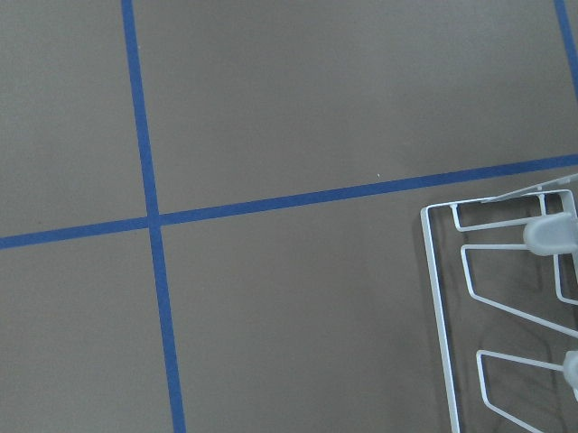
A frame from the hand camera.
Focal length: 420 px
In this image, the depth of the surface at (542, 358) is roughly 0.361m.
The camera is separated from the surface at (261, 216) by 0.370m.
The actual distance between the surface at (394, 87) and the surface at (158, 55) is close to 0.217m.
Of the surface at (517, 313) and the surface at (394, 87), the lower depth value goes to the surface at (517, 313).
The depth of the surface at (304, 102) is 0.380m.
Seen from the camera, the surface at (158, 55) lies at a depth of 0.382m.
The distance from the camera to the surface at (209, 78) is 0.381m.
